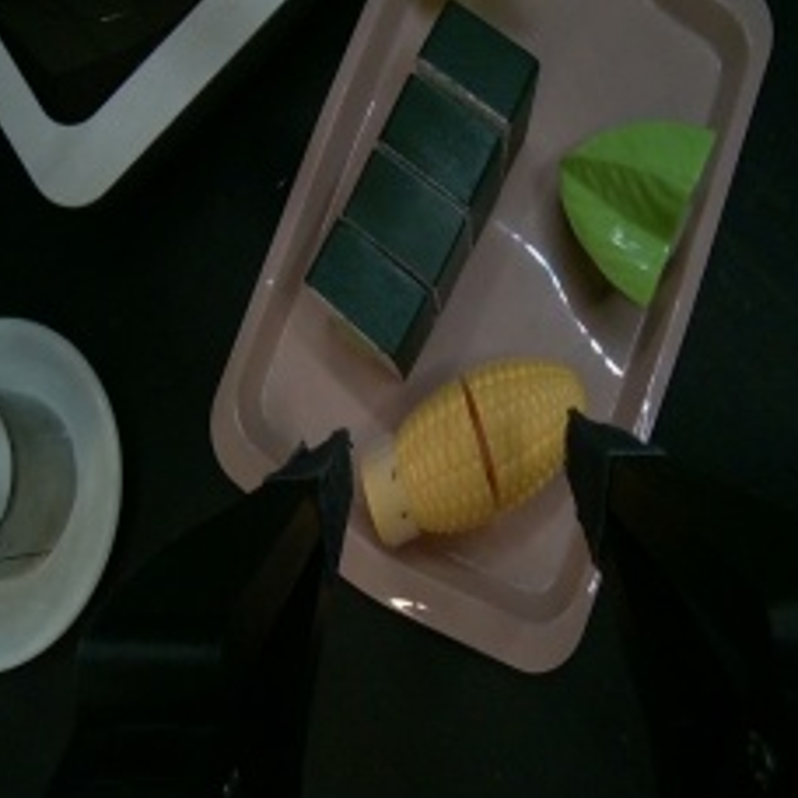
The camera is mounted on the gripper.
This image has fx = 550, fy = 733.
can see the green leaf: yes
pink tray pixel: (701, 26)
